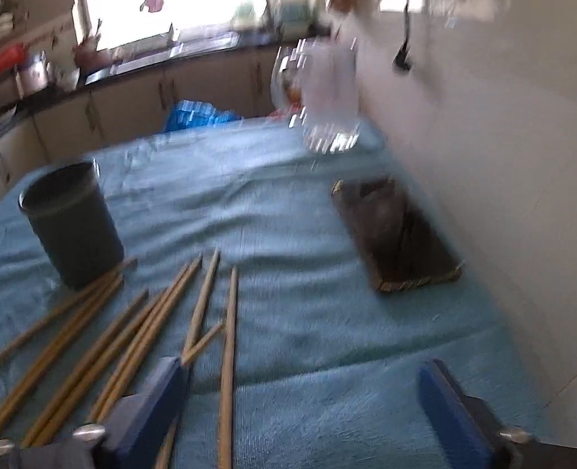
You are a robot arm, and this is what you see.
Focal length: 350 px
[request] delta depth pixel (123, 128) vs pixel (319, 333)?
1. 118 centimeters
2. 55 centimeters
[reply] 1.
[request] delta depth pixel (324, 19) vs pixel (10, 233)?
1. 93 centimeters
2. 255 centimeters
3. 154 centimeters
[reply] 1.
[request] delta depth pixel (501, 154) vs pixel (79, 404)?
1. 19 centimeters
2. 36 centimeters
[reply] 1.
